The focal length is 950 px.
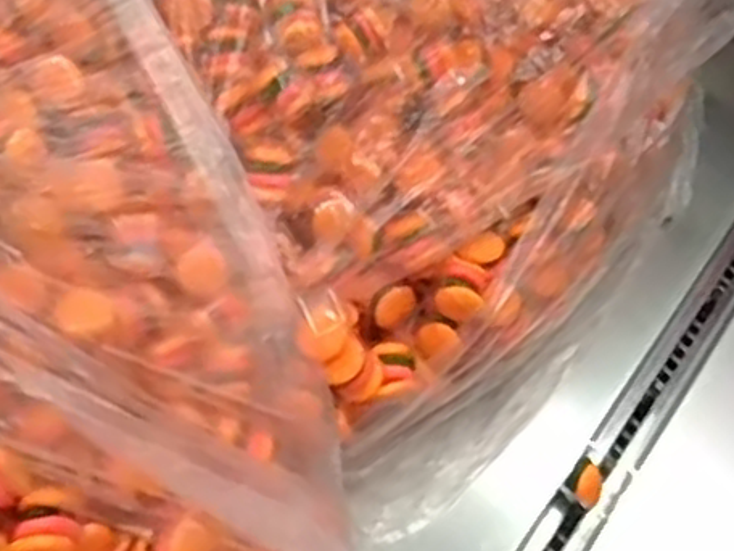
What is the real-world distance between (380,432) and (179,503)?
146mm

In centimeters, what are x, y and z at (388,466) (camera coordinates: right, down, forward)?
(1.4, 11.5, 58.3)

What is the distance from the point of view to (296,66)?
58.1cm

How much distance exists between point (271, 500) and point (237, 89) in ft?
0.816

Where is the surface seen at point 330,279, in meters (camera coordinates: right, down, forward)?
(-0.021, 0.002, 0.558)

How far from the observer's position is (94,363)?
18.04 inches

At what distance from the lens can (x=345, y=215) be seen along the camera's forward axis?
21.42 inches

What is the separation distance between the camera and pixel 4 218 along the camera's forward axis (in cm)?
44.7

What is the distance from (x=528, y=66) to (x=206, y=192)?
0.207 meters

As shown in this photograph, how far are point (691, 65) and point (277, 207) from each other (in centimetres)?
28.6

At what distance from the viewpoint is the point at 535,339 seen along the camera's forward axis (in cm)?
58.9

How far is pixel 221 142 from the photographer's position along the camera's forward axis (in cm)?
53.4

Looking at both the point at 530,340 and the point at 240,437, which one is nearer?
the point at 240,437

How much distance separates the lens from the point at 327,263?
55.1 cm

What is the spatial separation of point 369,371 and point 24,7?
0.273 meters

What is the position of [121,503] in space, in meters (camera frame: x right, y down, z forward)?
(-0.115, 0.107, 0.460)

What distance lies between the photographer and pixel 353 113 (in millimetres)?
584

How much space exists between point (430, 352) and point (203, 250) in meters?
0.146

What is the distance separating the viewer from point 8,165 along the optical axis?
1.550 ft
